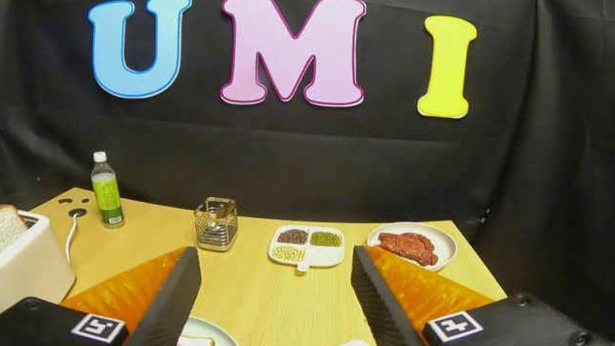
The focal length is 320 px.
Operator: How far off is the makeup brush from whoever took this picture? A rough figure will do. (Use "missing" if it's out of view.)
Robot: missing
Operator: green label visible? Reply YES or NO.
Robot: YES.
